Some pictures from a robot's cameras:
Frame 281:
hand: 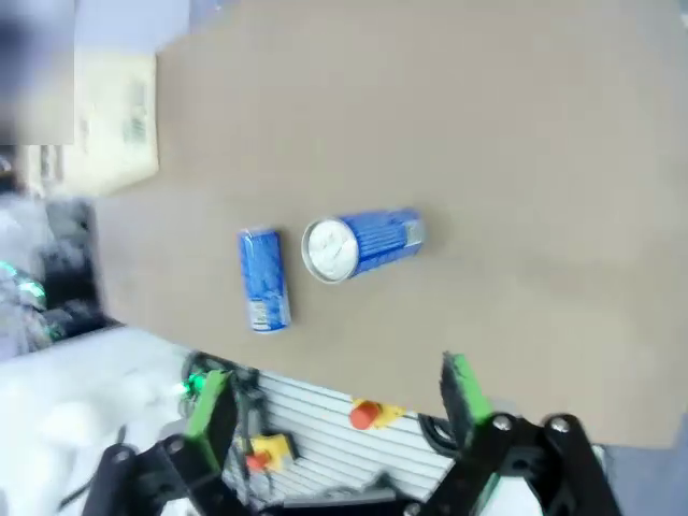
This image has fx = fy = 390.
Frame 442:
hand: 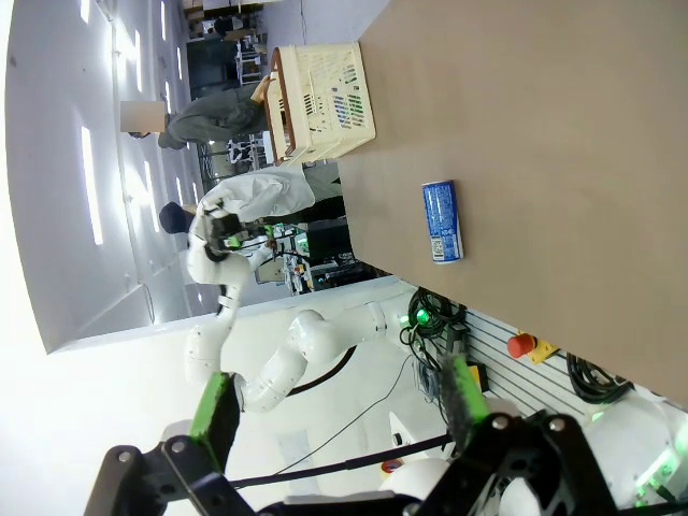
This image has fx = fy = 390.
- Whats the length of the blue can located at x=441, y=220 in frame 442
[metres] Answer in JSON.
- {"answer_m": 0.133}
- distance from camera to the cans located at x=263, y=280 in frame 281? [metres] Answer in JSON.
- {"answer_m": 0.483}
